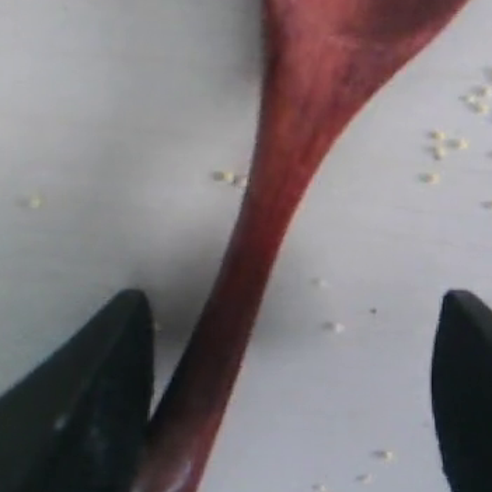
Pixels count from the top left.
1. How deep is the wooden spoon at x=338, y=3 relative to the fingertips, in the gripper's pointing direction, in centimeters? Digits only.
0.5
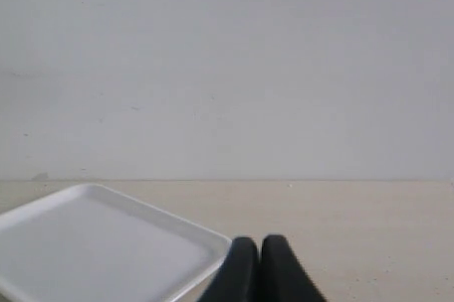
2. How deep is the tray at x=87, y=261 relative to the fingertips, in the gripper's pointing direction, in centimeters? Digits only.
33.1
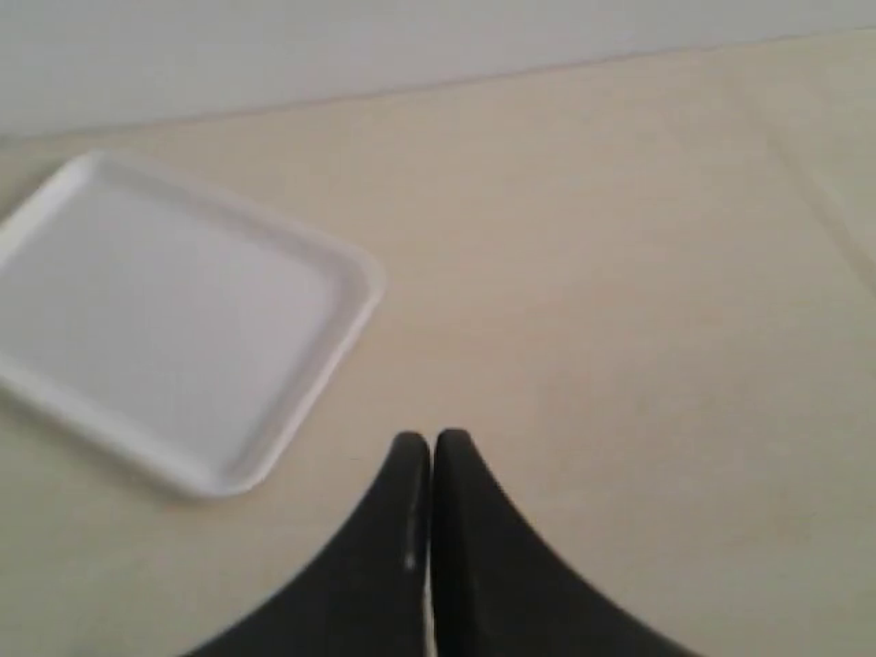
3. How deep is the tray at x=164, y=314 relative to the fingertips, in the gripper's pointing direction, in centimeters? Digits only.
32.2
